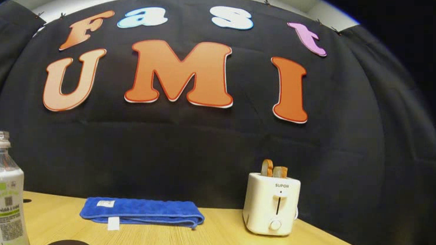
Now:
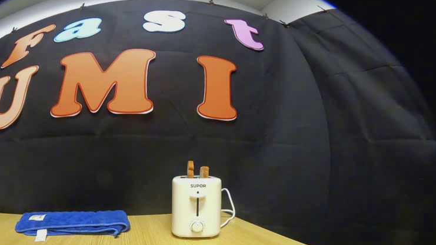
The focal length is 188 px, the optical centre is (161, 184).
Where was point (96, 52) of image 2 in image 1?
[170, 41]
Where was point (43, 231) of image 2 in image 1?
[115, 219]
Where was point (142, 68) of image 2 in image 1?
[220, 62]
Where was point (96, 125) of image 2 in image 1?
[173, 114]
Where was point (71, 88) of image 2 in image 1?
[147, 74]
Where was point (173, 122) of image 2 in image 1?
[249, 119]
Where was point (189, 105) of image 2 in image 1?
[264, 104]
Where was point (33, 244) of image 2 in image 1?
[107, 233]
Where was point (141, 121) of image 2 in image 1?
[219, 115]
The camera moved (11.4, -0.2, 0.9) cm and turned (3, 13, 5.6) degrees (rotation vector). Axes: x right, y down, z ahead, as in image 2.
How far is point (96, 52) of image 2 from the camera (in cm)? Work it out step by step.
In image 1: (170, 41)
Lens distortion: too large to triangulate
Estimated depth ≈ 57.0 cm
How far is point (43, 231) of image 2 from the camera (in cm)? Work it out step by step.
In image 1: (115, 219)
Lens distortion: too large to triangulate
Estimated depth ≈ 45.0 cm
